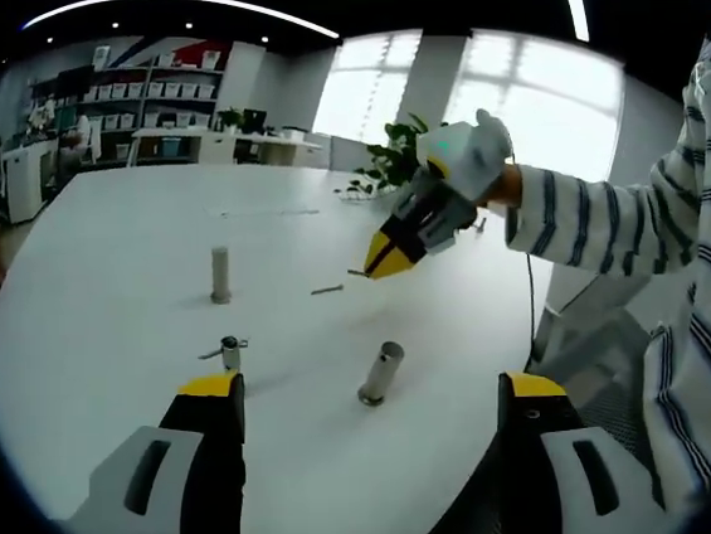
<question>Pick the nearer of the spot at [327, 393] and the loose cotter pin at [327, 290].</question>
<answer>spot at [327, 393]</answer>
<question>Work out how much farther the spot at [244, 154] lies from the camera than the spot at [347, 435] does. Use cm. Round it. Just the number.</question>
<answer>336</answer>
<question>Tell which is farther away: the spot at [454, 263] or the spot at [320, 159].</question>
<answer>spot at [320, 159]</answer>
<question>I'd like the distance from the camera to the spot at [301, 338]. Use cm. Round it. Just the number.</question>
<answer>27</answer>
<question>What's the camera depth reading for the spot at [210, 286]? Use cm. Round it. Just the number.</question>
<answer>30</answer>
<question>How far is the loose cotter pin at [327, 290] located from the spot at [244, 154]? Use cm. Round it. Just the number.</question>
<answer>398</answer>
